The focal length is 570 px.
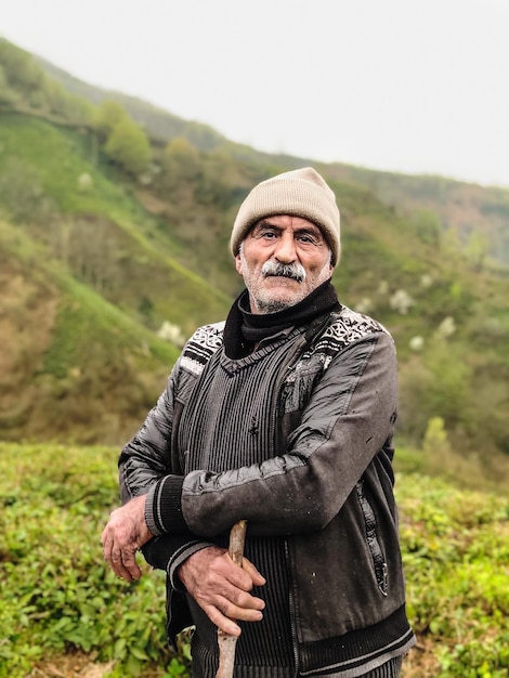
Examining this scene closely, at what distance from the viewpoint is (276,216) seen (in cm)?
217

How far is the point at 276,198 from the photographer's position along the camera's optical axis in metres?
2.15

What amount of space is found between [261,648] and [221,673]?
190 millimetres

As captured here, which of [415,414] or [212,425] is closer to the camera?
[212,425]

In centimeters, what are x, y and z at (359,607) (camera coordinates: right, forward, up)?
(33, 181, -85)

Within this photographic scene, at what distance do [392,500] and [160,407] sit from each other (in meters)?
0.98

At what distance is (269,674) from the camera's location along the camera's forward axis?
1880 mm

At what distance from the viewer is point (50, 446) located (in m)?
12.7

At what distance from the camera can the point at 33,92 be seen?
77812 millimetres

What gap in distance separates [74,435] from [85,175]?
154ft

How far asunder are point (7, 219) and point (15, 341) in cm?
2289

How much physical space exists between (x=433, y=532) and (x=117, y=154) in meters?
79.3

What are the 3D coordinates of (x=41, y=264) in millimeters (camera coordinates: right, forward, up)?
(-14178, 38156, 4942)

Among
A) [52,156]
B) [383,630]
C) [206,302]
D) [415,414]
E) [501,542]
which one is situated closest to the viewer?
[383,630]

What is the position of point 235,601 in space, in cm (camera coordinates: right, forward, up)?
(-6, 175, -80)

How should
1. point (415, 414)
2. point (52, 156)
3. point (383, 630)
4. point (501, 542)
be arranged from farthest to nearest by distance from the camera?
point (52, 156), point (415, 414), point (501, 542), point (383, 630)

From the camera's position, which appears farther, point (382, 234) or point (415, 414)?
point (382, 234)

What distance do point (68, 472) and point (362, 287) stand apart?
62310 mm

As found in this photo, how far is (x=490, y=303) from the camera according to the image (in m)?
66.1

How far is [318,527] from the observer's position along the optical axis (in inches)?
66.4

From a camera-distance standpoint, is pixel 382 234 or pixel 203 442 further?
pixel 382 234

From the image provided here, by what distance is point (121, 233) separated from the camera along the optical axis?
204ft

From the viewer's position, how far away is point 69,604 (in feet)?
13.8
